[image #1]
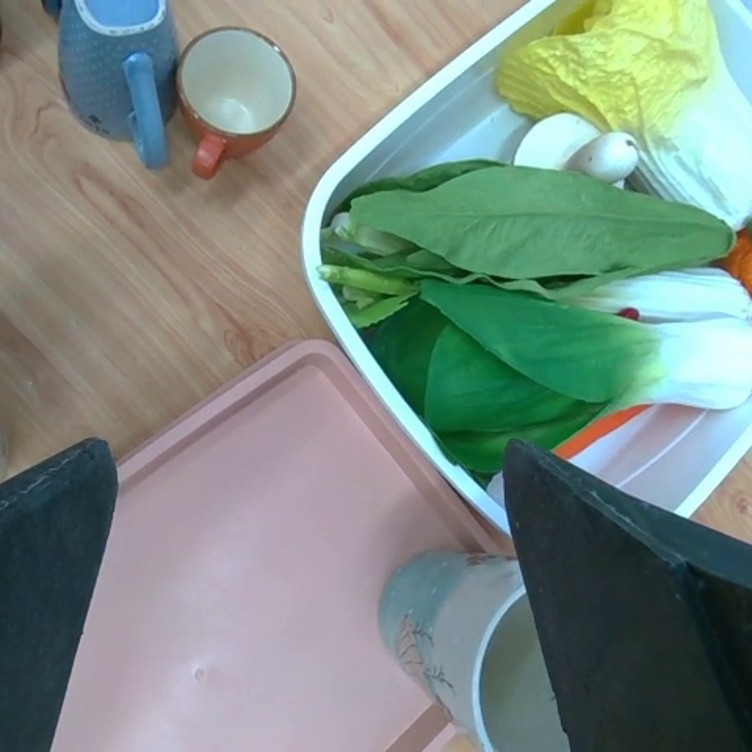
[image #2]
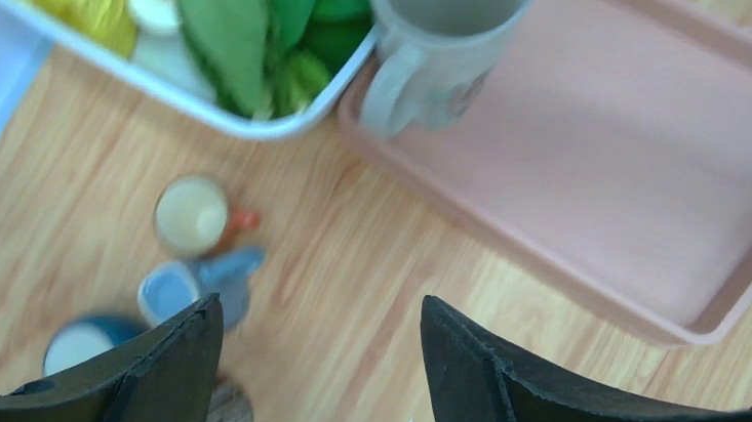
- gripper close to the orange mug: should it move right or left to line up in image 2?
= left
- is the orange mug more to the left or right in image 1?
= left
